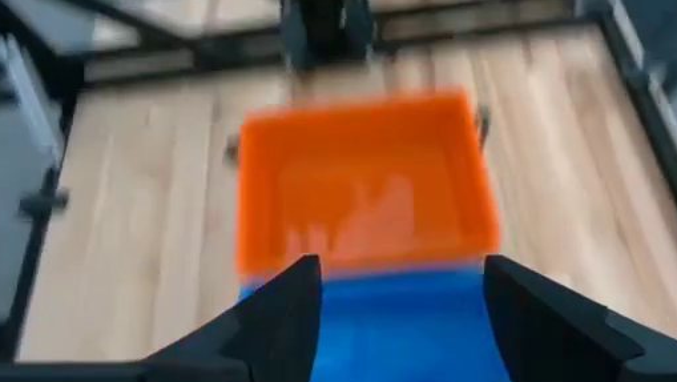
The spot at pixel column 663, row 260 lies at a distance from the blue basket seen at column 385, row 356 of about thirty-four centimetres.
Between the blue basket seen at column 385, row 356 and the spot at pixel column 33, row 248, the one lying at greater depth is the spot at pixel column 33, row 248.
The z-distance from the camera to the spot at pixel column 663, row 260 is forty-two centimetres.
